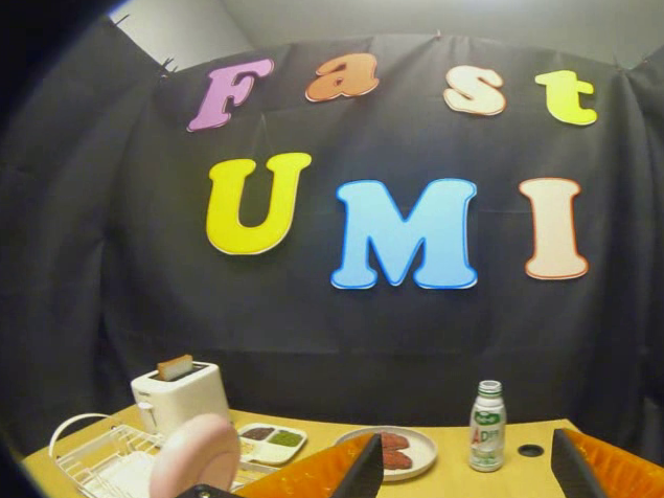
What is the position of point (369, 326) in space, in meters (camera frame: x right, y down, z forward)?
(0.086, 0.213, 0.805)

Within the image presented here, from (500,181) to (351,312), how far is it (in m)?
0.53

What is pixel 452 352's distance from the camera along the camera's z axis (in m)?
0.74

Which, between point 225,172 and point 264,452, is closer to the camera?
point 264,452

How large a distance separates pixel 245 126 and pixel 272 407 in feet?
3.10

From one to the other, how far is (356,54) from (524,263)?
95.3 cm

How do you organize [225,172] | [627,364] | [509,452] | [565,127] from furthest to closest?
[225,172] → [565,127] → [627,364] → [509,452]

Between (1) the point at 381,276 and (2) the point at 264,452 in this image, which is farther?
(1) the point at 381,276

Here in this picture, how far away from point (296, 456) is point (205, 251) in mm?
658

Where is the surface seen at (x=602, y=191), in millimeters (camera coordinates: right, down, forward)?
(695, -213, 702)

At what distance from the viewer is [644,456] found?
1.483ft

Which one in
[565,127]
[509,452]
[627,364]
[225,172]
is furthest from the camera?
[225,172]

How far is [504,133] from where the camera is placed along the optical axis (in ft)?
2.67

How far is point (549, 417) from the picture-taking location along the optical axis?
24.97 inches

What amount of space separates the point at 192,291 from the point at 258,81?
81.2 cm

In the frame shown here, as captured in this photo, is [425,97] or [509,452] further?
[425,97]

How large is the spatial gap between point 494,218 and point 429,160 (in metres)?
0.24

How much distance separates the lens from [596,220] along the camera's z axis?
69.6 cm

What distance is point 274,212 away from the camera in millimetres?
929

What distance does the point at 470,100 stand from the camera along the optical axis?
2.831 feet

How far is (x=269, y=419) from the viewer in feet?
2.54

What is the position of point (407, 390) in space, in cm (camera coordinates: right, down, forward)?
(16.4, 39.2, 75.1)

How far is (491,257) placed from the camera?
75.8 centimetres
